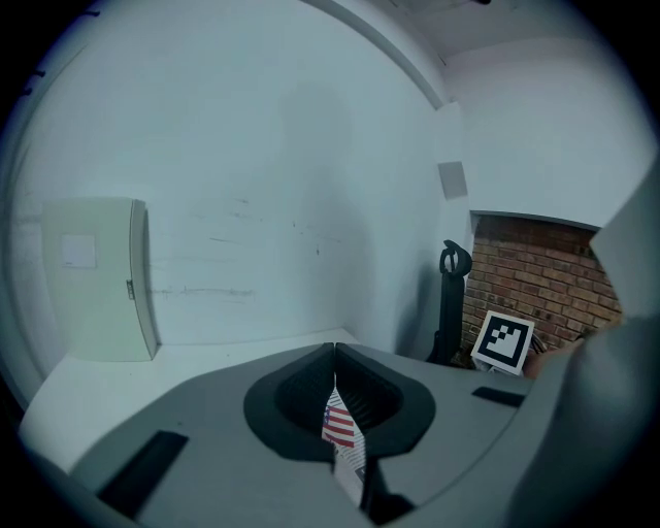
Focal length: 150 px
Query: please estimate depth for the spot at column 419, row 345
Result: 37.7in.
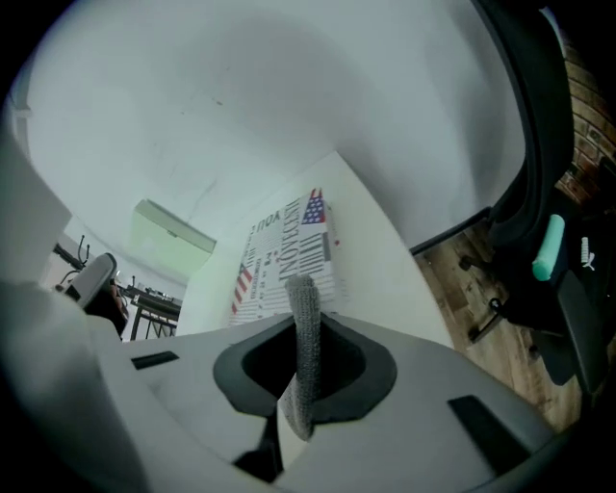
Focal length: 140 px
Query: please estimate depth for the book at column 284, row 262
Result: 6.7in.
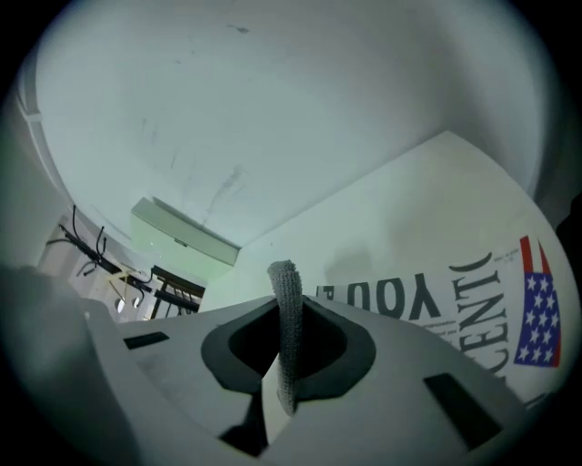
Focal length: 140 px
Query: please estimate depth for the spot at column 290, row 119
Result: 5.5in.
